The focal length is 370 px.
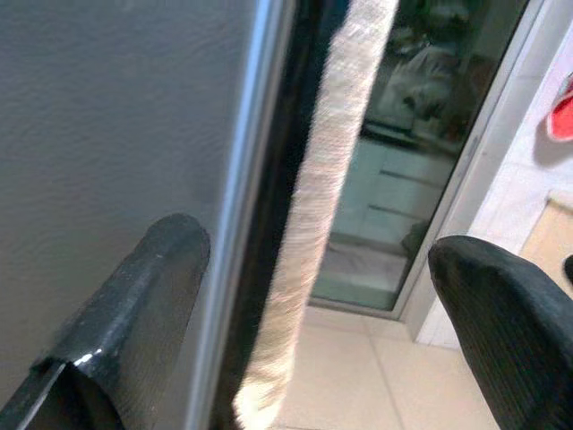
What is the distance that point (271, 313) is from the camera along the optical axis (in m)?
0.15

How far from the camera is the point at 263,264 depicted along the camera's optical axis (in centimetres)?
13.4

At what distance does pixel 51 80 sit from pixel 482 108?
1293 millimetres

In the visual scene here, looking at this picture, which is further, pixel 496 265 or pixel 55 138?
pixel 55 138

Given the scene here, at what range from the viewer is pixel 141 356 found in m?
0.06

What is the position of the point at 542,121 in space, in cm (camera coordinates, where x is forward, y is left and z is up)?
(106.9, -74.5, 29.8)

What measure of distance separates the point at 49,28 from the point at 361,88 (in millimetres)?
87

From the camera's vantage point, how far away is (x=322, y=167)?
12.2 cm

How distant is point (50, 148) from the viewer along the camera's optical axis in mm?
106

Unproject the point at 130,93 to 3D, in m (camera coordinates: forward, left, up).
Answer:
(0.104, 0.046, 0.037)

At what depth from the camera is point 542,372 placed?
6.0cm

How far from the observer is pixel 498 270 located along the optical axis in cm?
7.4

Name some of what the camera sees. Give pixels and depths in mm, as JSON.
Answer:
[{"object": "cloth", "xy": [313, 224], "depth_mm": 132}]

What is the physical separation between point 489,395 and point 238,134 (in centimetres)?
9.3

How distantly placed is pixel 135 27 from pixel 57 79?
1.01 inches

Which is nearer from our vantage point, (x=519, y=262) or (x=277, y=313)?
(x=519, y=262)

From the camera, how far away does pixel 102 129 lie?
0.11 meters

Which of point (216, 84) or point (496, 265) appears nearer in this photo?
point (496, 265)
